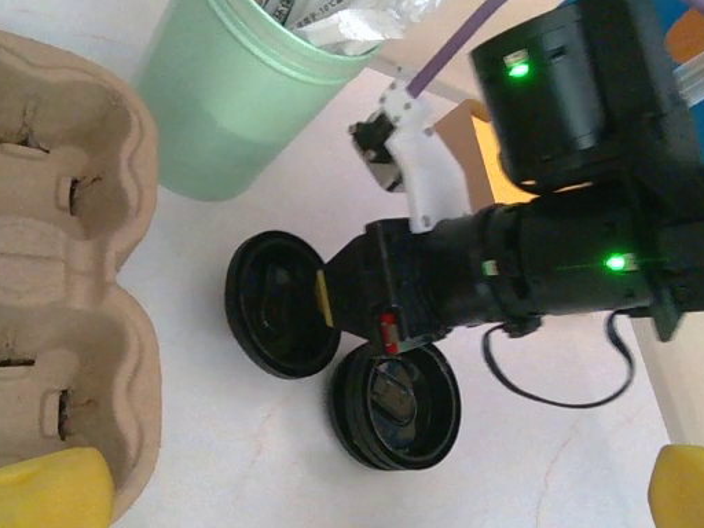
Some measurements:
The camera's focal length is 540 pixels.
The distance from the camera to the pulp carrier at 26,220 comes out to 22.1 centimeters.
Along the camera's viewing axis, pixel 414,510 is 38.2 centimeters out.
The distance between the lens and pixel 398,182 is 29.3 centimeters.
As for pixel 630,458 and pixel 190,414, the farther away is pixel 630,458.
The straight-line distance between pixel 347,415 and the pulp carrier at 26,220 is 21.1 centimeters.
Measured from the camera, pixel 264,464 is 33.1 centimeters away.
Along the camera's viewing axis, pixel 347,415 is 34.4 centimeters out.
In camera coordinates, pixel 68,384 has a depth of 24.1 centimeters.
